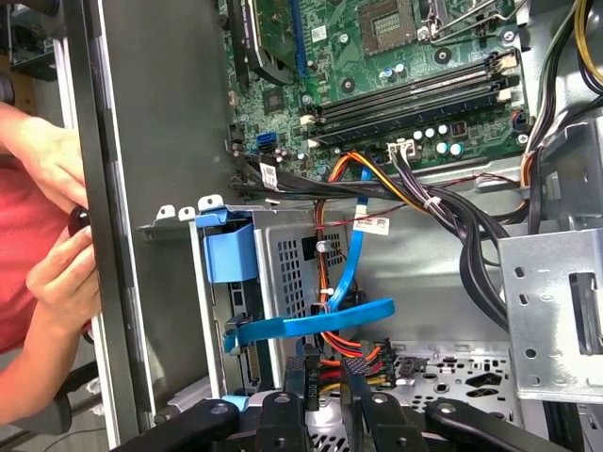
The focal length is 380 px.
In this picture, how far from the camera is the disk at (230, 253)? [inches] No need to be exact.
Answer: The range from the camera to the disk at (230, 253) is 8 inches.
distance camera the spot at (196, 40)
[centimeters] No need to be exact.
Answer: The range from the camera to the spot at (196, 40) is 33 centimeters.
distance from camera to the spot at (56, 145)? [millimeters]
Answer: The range from the camera to the spot at (56, 145) is 440 millimeters.
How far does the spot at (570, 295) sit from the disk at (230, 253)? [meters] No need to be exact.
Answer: Measured in 3D, the distance from the disk at (230, 253) to the spot at (570, 295) is 0.15 meters.
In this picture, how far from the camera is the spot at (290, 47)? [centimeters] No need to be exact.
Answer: The camera is separated from the spot at (290, 47) by 31 centimeters.
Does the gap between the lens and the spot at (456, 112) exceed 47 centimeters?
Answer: no
